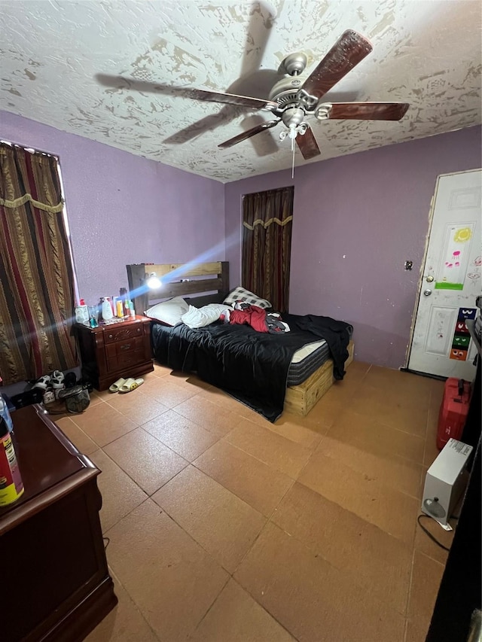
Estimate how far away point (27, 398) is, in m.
2.322
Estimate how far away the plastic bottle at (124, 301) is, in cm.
310.1
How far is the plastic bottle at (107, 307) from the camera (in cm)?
284.0
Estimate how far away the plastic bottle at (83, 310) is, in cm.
267.6
